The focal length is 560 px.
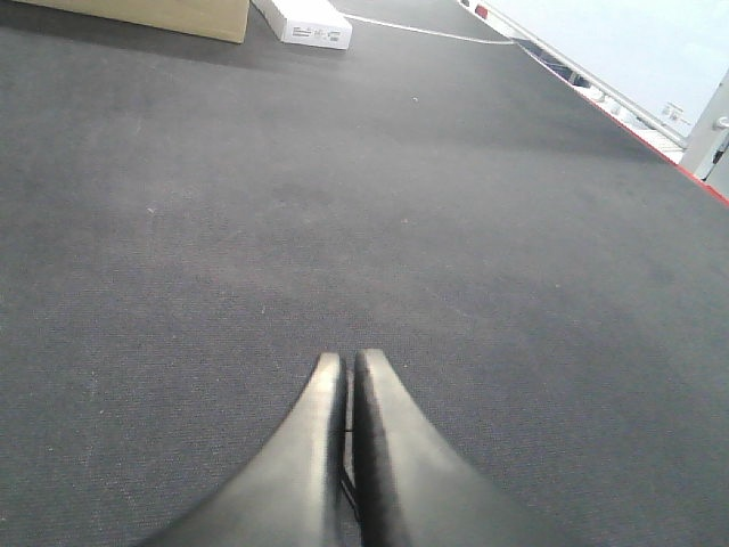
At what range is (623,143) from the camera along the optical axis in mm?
1059

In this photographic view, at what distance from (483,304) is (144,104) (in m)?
0.495

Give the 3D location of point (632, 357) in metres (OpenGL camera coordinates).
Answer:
(0.268, -0.104, -0.541)

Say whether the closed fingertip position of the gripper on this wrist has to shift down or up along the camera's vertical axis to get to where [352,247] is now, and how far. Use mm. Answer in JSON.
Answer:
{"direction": "up", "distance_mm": 31}

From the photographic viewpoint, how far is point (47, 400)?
0.358 m

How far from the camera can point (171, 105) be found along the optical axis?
0.741 meters

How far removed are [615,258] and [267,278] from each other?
17.33 inches

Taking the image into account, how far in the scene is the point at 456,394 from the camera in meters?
0.447

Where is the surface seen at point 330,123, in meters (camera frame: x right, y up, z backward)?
(-0.030, 0.182, -0.818)

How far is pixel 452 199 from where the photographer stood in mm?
716

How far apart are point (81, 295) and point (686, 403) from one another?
52.0 centimetres

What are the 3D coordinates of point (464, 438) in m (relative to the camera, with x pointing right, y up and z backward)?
(0.083, -0.139, -0.415)

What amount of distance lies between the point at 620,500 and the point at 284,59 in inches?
32.76

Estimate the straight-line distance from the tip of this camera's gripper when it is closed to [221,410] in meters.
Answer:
0.288

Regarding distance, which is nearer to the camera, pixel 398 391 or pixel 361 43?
pixel 398 391

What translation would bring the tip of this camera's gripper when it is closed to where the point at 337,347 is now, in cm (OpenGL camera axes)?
(-1.2, -5.0, -33.7)

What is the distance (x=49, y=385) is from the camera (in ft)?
1.201

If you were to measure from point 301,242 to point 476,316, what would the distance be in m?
0.185

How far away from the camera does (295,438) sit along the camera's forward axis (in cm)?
8.2

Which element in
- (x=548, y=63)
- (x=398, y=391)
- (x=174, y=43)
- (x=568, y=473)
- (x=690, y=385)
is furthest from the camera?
(x=548, y=63)

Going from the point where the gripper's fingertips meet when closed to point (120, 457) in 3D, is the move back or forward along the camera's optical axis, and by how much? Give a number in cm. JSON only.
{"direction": "forward", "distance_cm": 21.9}

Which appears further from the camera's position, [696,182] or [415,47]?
[415,47]

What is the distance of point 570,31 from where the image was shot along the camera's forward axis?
1372 millimetres

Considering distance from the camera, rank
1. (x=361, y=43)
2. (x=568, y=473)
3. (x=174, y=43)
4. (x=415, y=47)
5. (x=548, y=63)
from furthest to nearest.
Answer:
(x=548, y=63), (x=415, y=47), (x=361, y=43), (x=174, y=43), (x=568, y=473)

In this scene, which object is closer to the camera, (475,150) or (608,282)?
(608,282)

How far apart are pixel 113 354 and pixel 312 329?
152 mm

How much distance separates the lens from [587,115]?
114.3 centimetres
